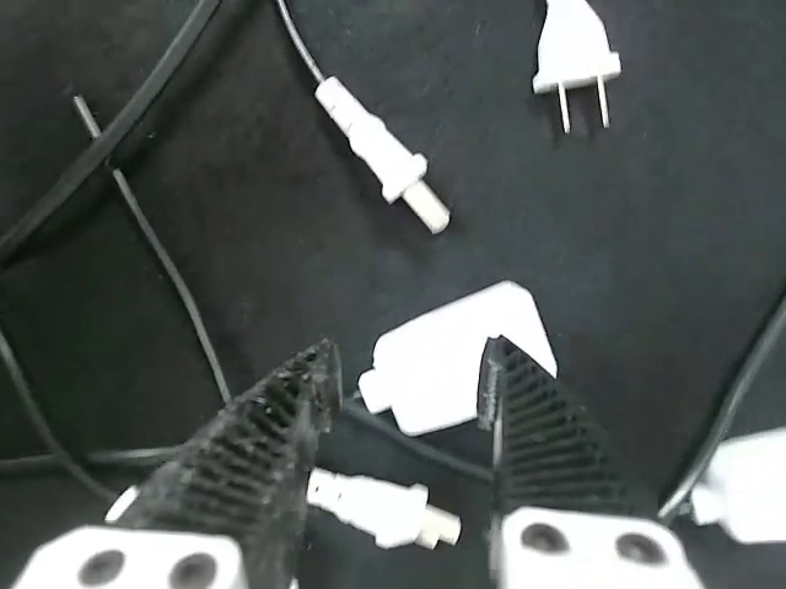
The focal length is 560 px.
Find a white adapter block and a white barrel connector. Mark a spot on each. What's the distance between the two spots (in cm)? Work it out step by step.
White adapter block: pixel (455, 358), depth ≈ 16.2 cm
White barrel connector: pixel (375, 152), depth ≈ 15.8 cm
Difference across the image ≈ 6.3 cm
Depth difference = 16.2 − 15.8 = 0.4 cm
Straight-line distance = √(difference across the image² + depth difference²) = √(6.3² + 0.4²) = 6.3 cm
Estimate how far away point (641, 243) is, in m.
0.188
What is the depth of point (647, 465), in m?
0.193
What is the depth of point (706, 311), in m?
0.192
